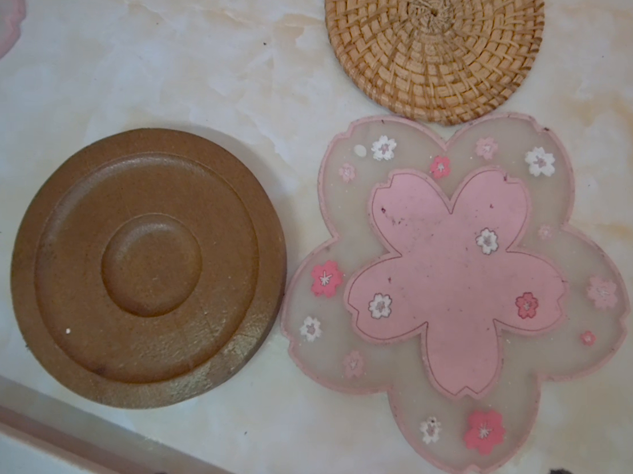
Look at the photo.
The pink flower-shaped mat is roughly six inches across.
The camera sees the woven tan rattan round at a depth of seven inches.
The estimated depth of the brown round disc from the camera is six inches.
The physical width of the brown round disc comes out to four inches.
